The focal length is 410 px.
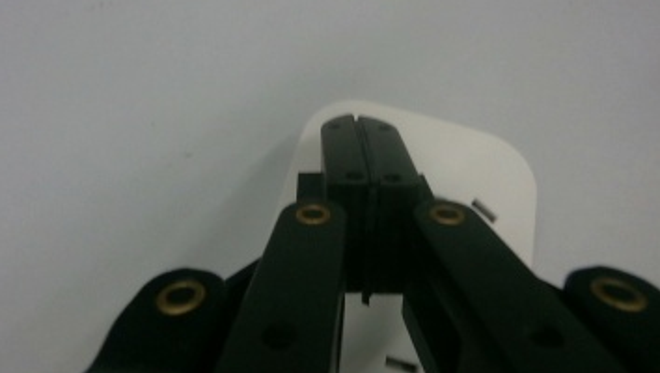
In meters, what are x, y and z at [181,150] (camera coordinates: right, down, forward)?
(-0.053, -0.013, 0.143)

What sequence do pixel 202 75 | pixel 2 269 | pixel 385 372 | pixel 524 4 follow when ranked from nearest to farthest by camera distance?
pixel 385 372
pixel 2 269
pixel 202 75
pixel 524 4

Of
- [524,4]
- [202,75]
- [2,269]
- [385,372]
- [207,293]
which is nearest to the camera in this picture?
[207,293]

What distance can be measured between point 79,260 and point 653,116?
21.8 centimetres

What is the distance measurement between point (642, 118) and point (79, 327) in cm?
21.5

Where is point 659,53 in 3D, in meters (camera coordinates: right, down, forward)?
(0.141, -0.057, 0.171)

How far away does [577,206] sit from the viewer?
0.146 m

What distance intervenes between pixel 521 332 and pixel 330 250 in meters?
0.030

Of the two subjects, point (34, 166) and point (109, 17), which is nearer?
point (34, 166)

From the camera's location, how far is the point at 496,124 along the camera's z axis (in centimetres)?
15.5

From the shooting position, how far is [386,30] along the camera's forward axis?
0.167 metres

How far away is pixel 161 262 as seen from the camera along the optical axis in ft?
0.425

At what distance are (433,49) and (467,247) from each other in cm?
11.9

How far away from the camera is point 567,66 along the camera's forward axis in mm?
166

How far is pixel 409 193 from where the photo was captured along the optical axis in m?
0.082

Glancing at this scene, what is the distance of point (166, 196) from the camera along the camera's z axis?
137 mm

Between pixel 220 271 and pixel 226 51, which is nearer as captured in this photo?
pixel 220 271

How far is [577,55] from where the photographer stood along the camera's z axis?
0.552ft

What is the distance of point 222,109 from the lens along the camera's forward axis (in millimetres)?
150

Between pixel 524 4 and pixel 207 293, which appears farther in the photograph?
pixel 524 4

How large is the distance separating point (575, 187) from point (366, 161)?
0.101 metres

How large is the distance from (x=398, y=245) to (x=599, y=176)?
0.110 metres

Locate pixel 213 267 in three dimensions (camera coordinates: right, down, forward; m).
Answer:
(-0.037, 0.026, 0.130)
